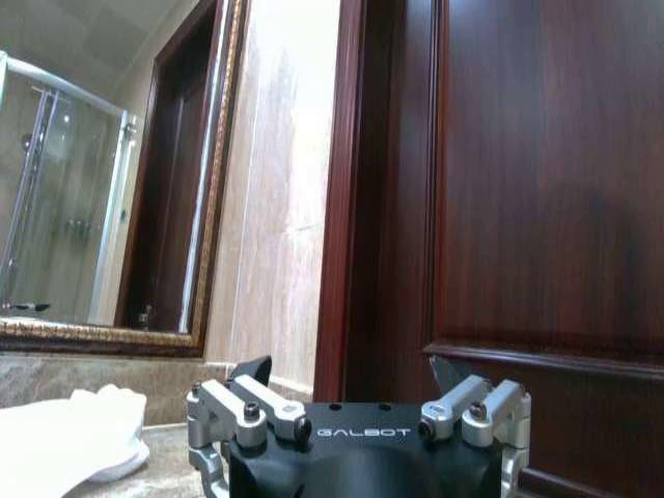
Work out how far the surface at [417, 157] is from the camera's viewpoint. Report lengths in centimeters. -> Around 74.7 cm
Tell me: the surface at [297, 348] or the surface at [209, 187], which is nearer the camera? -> The surface at [297, 348]
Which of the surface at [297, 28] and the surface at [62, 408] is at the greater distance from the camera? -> The surface at [297, 28]
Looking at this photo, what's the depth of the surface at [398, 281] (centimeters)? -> Around 72.6 cm
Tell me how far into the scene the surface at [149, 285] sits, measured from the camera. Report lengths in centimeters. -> Around 166.3 cm
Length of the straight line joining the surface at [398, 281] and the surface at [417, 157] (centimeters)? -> Around 21.1 cm
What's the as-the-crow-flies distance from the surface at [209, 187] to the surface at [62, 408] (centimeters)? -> Around 48.0 cm
